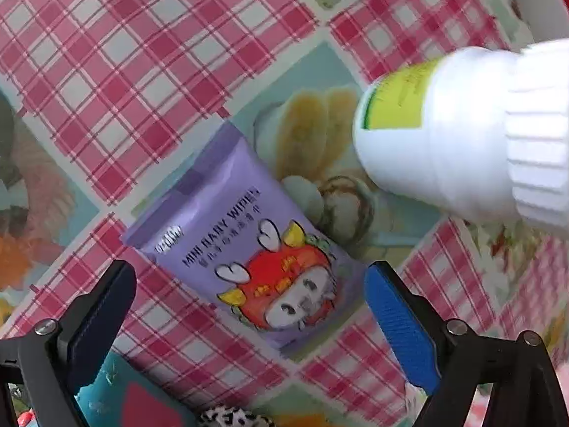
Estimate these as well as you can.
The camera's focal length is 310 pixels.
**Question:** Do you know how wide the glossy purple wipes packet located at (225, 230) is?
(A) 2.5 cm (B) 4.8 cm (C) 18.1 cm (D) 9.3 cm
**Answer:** (B) 4.8 cm

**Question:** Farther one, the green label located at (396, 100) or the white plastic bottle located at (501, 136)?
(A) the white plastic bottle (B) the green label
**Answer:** (B) the green label

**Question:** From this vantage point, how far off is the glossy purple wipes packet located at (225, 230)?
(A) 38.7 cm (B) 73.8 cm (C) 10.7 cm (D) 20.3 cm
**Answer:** (C) 10.7 cm

